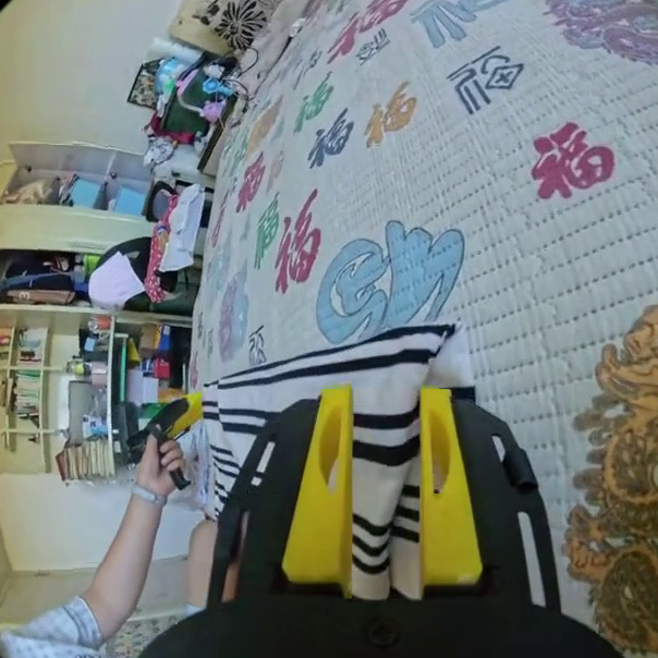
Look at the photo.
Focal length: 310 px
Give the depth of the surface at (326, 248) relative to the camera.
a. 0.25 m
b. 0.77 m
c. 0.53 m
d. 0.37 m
a
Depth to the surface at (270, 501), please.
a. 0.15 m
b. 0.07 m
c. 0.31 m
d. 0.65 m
b
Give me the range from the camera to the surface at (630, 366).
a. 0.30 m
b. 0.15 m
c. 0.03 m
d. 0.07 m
d
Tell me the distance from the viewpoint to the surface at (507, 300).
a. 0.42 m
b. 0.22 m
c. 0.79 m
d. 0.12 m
d
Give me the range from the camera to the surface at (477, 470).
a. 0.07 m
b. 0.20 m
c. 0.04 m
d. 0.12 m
a
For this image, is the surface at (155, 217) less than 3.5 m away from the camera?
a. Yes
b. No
a
